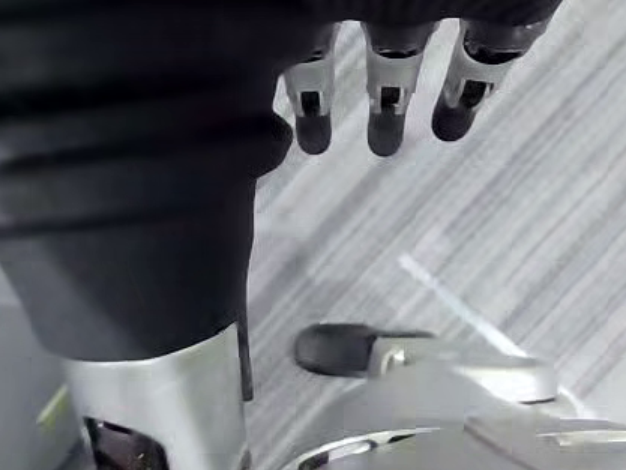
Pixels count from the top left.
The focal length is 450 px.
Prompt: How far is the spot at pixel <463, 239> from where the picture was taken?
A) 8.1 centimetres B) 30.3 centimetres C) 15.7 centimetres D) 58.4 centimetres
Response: D

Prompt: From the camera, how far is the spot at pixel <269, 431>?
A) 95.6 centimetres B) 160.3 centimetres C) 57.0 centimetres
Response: C

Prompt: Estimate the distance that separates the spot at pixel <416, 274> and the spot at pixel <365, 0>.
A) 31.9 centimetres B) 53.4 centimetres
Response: B

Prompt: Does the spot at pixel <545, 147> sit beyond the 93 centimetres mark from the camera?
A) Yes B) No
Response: B

